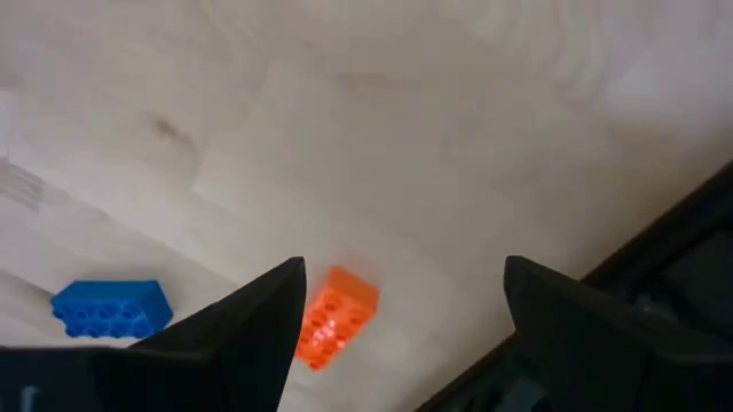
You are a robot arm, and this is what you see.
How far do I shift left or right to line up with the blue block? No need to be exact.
left by 167 millimetres
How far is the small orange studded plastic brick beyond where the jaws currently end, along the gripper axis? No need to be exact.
81 millimetres
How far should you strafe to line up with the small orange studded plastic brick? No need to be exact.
left by 26 millimetres
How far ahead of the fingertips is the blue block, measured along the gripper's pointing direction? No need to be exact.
96 millimetres
